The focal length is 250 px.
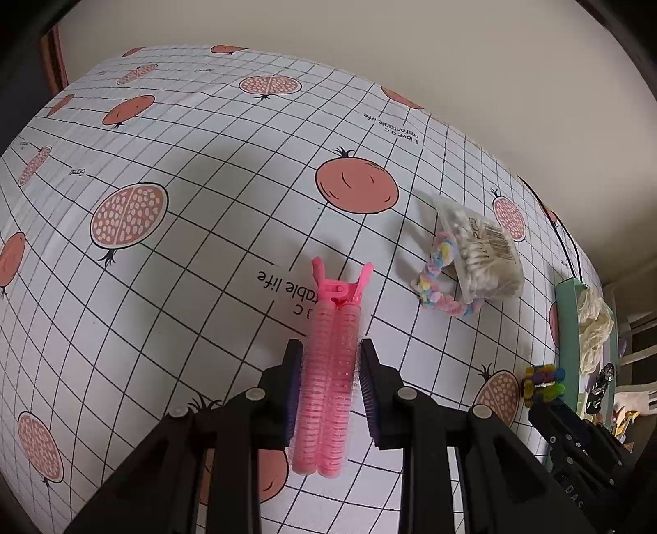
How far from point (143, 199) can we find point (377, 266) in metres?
0.176

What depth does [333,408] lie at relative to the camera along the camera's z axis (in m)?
0.104

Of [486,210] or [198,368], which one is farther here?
[486,210]

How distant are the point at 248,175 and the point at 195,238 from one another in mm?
63

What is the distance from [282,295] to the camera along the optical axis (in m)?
0.144

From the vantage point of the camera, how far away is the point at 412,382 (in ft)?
0.470

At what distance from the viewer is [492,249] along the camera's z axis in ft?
0.519

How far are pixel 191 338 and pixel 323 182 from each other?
0.461ft

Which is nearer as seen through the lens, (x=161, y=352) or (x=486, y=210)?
(x=161, y=352)

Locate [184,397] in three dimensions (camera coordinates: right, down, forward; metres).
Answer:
(-0.077, 0.063, 0.111)

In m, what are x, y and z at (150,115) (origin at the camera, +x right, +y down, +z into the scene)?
(-0.185, -0.175, 0.172)

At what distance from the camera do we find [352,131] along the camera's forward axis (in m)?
0.212

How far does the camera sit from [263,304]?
0.458 ft

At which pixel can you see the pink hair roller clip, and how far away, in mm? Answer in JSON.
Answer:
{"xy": [331, 370], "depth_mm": 107}

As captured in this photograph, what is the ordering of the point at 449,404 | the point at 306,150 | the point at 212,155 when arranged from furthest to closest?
1. the point at 306,150
2. the point at 212,155
3. the point at 449,404

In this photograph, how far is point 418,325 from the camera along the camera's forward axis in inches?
6.19

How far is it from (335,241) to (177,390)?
13.3cm

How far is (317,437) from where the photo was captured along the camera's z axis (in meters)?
0.096
